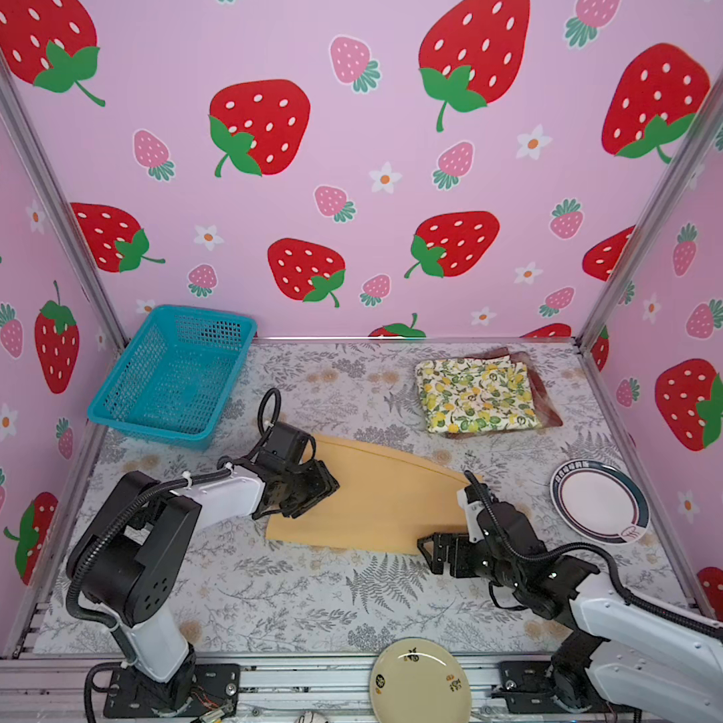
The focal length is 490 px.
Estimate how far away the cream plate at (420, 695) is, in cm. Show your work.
Opposite edges: (369, 695), (472, 695)
Physical size ≈ 15.7 cm
Size in pixels = 472 - 369 = 103 px
Depth = focal length · physical size / size in pixels = 490 · 15.7 / 103 = 74.7 cm
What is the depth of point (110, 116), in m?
0.861
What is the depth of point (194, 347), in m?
1.214
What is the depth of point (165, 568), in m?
0.487
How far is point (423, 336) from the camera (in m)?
1.285
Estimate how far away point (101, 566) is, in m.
0.478
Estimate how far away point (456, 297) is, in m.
1.185
